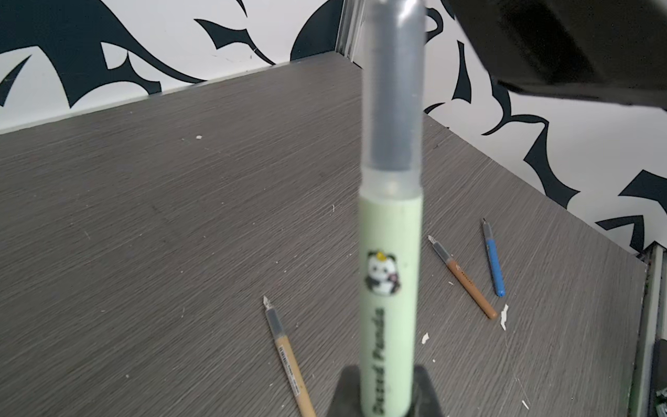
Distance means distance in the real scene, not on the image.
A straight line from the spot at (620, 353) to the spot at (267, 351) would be 417 mm long.
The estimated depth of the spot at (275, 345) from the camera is 348 mm.
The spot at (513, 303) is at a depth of 420 mm.
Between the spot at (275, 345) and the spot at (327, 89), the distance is 470 mm.
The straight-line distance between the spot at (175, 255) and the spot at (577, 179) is 648 mm.
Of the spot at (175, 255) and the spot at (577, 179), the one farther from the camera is the spot at (577, 179).
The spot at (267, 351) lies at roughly 343 mm from the camera.
